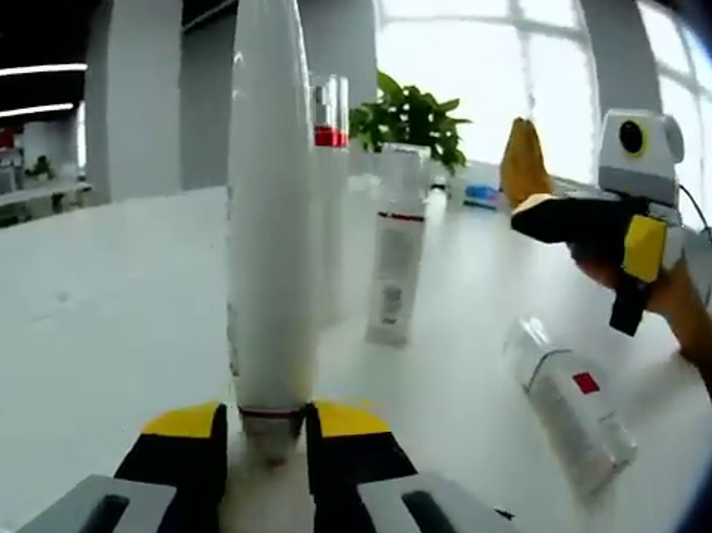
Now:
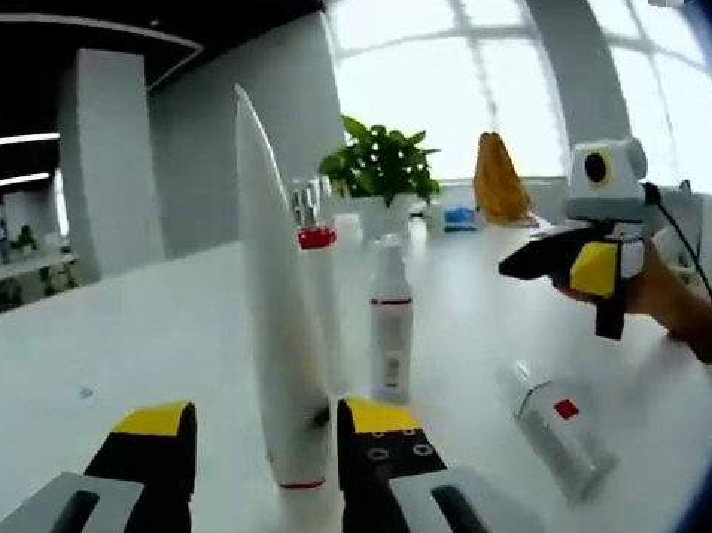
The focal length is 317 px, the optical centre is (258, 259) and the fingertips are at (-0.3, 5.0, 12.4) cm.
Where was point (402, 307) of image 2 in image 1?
[415, 227]
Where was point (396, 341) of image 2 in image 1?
[401, 272]
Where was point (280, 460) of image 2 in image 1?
[247, 381]
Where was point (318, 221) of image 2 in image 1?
[330, 120]
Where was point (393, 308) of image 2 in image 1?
[404, 224]
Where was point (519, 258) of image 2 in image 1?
[537, 218]
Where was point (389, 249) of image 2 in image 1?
[407, 157]
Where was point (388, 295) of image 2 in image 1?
[400, 210]
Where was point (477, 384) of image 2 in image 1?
[483, 345]
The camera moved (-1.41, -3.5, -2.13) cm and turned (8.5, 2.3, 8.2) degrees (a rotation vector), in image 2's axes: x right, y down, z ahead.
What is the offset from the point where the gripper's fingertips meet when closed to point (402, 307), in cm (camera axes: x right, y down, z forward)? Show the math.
In image 1: (415, 227)
Lens distortion: too large to triangulate
Depth ≈ 18.9 cm
Right of the camera ≈ 9.4 cm
Down from the camera ≈ 3.1 cm
Offset = (right, down, depth) - fingertips = (9.4, 3.1, 18.9) - (-0.3, 5.0, 12.4) = (9.7, -1.9, 6.5) cm
Between the fingers? no
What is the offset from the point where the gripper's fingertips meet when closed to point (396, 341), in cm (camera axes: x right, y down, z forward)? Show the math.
In image 1: (401, 272)
Lens distortion: too large to triangulate
Depth ≈ 19.3 cm
Right of the camera ≈ 9.3 cm
Down from the camera ≈ 5.5 cm
Offset = (right, down, depth) - fingertips = (9.3, 5.5, 19.3) - (-0.3, 5.0, 12.4) = (9.6, 0.5, 6.9) cm
Between the fingers? no
